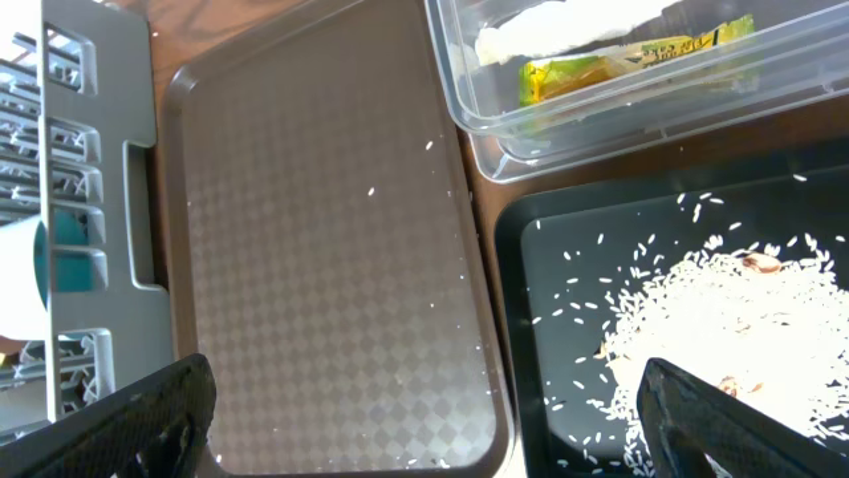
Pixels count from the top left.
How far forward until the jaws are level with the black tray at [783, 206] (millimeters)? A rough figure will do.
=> 156
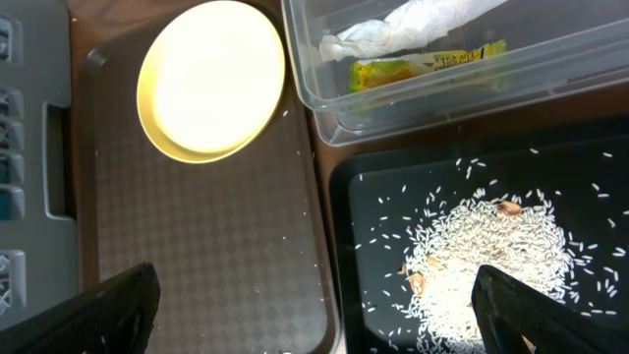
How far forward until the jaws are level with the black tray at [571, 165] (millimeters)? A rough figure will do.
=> 164
